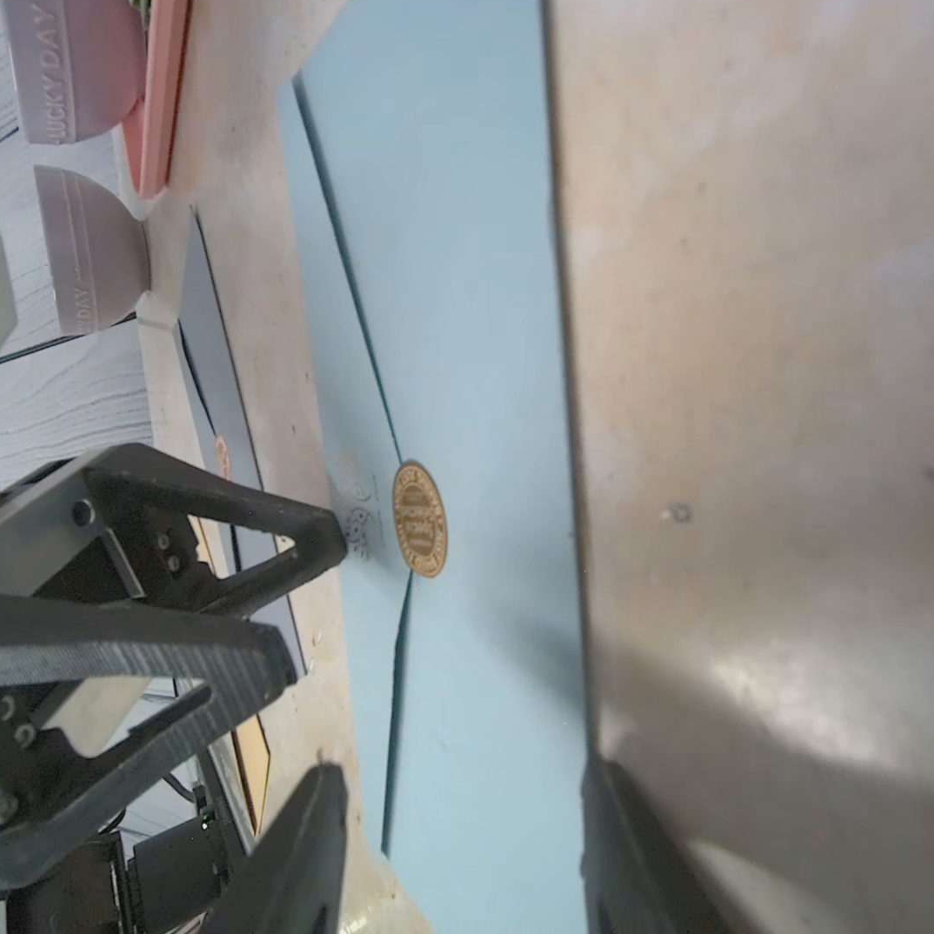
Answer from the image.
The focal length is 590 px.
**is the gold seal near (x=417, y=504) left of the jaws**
Yes.

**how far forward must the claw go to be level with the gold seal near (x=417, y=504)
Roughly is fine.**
50 mm.

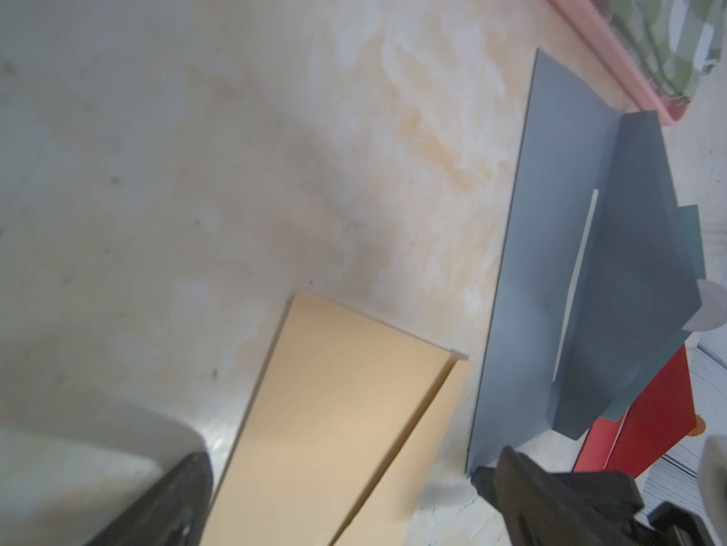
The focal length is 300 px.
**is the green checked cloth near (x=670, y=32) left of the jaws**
No.

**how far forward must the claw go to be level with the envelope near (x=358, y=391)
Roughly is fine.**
31 mm.

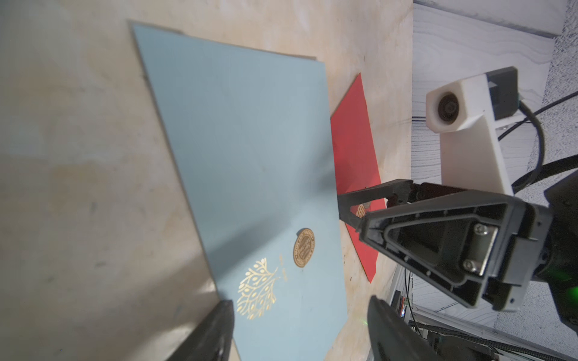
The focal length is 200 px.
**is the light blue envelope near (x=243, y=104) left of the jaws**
Yes.

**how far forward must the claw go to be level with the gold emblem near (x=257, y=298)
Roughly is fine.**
9 mm.

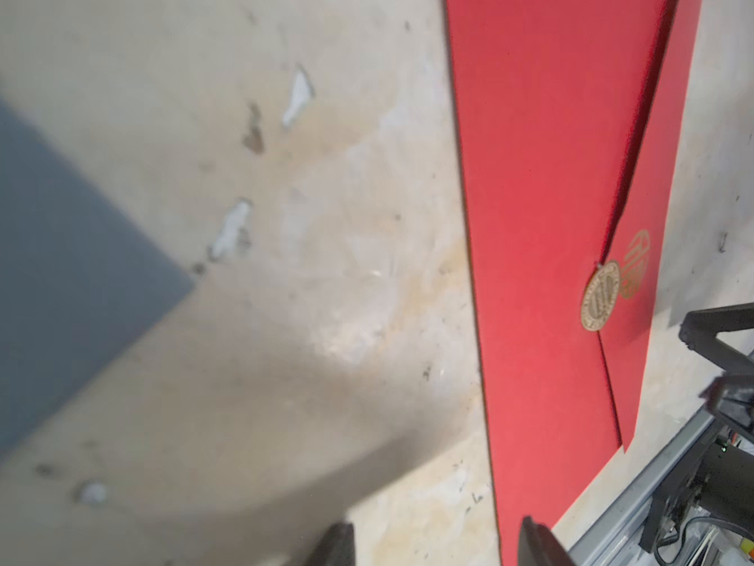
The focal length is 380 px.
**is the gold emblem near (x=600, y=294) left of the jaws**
No.

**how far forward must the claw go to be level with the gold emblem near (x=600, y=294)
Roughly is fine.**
66 mm.

